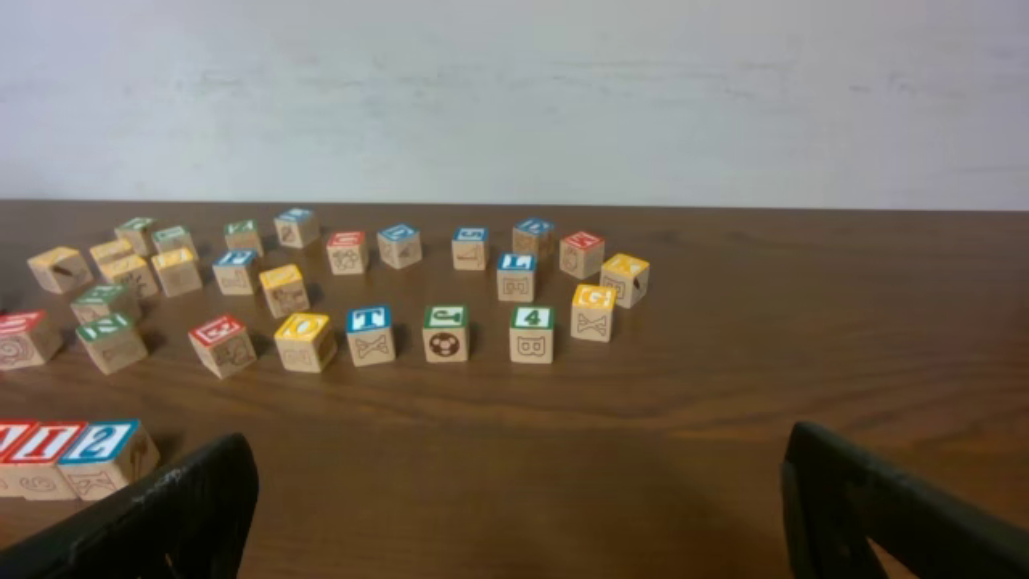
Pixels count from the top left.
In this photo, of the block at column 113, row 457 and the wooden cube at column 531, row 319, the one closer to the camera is the block.
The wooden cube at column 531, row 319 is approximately 0.030 m in width.
